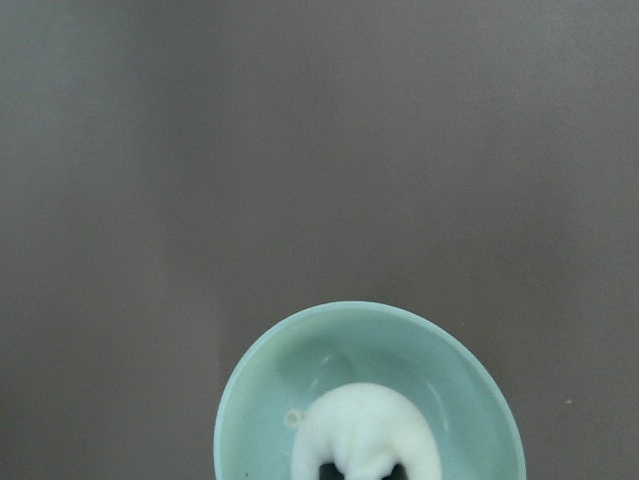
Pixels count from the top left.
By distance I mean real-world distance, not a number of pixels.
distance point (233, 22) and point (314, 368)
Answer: 21.8 centimeters.
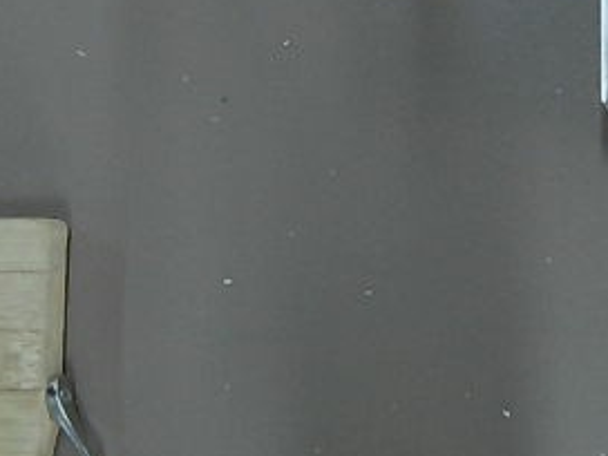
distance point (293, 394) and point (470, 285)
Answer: 7.9 centimeters.
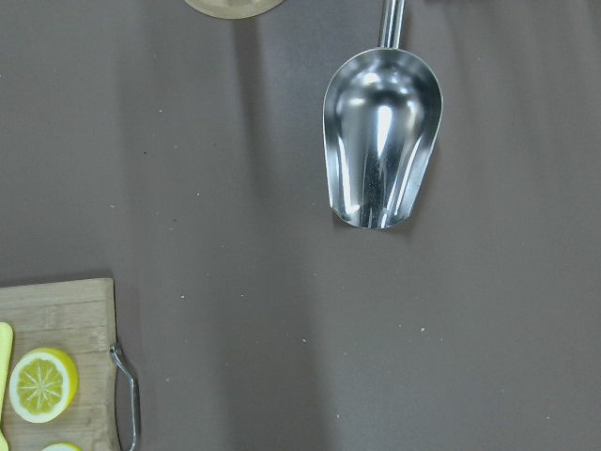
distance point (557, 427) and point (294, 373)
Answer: 21.9 centimeters.
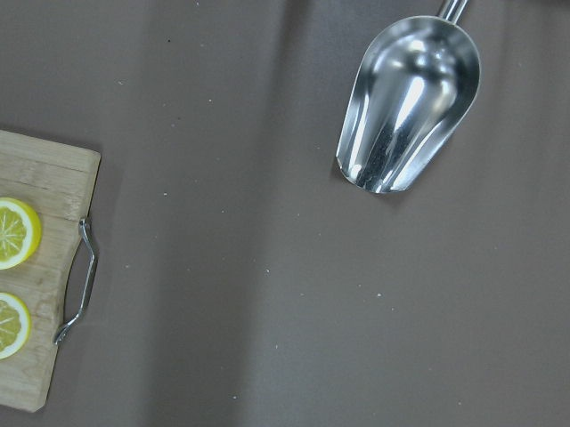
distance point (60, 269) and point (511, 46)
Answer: 45.2 centimeters.
